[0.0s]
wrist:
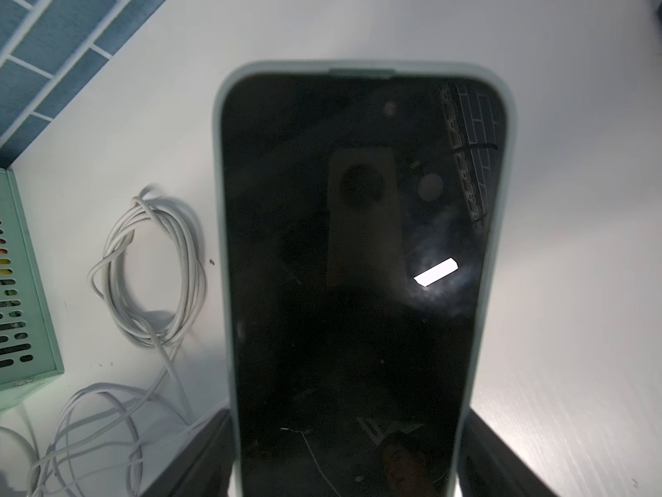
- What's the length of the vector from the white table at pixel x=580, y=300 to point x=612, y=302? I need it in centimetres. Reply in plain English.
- My estimate is 1.5 cm.
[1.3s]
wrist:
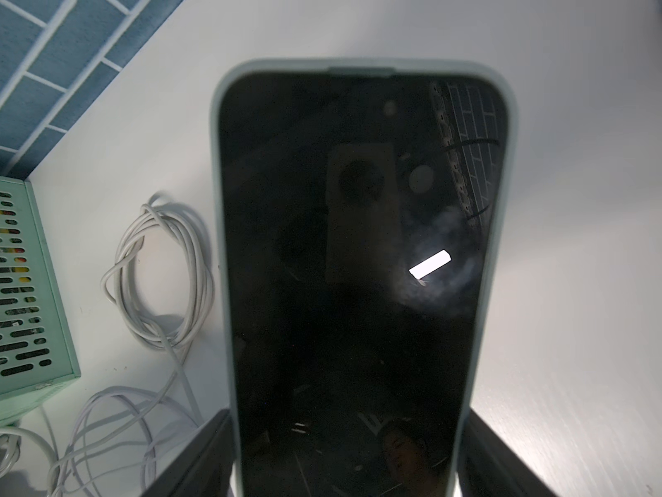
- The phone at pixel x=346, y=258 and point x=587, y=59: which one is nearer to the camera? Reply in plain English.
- the phone at pixel x=346, y=258
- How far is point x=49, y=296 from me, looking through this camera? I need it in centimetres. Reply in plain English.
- Somewhere near 34.1 cm.
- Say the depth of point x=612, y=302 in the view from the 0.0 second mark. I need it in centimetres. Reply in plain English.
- About 15.1 cm.
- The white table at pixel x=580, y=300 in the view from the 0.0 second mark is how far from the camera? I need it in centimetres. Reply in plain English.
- Close to 15.6 cm.
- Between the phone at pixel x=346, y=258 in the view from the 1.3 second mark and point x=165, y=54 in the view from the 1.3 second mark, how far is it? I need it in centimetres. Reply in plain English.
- That's roughly 34.6 cm.
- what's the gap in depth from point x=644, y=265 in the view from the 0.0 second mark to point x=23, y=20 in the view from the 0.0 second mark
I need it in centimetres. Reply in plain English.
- It's 13.1 cm farther away.
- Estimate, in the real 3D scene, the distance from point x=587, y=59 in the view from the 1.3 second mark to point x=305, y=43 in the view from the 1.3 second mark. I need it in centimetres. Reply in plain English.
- 19.1 cm or so.
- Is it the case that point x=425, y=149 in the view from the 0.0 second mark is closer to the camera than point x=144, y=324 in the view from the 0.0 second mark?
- Yes.
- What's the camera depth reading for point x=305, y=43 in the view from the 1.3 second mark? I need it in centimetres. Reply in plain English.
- About 23.4 cm.
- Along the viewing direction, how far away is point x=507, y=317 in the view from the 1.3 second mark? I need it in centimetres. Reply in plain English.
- 16.8 cm or so.
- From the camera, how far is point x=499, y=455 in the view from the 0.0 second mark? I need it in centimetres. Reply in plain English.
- Around 6.8 cm.
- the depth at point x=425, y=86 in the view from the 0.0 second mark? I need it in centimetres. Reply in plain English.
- 6.3 cm from the camera.
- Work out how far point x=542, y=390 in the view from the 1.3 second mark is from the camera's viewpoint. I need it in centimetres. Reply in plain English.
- Its depth is about 16.0 cm.
